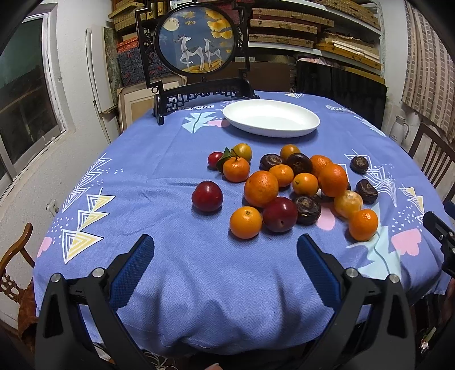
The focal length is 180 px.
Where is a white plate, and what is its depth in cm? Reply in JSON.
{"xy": [272, 118], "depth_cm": 45.7}
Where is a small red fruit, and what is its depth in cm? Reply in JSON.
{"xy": [207, 195], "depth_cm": 20.8}
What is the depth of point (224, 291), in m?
0.135
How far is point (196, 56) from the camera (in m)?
0.480
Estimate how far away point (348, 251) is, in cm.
15.0
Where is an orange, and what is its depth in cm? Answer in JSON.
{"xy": [261, 186], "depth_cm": 20.6}
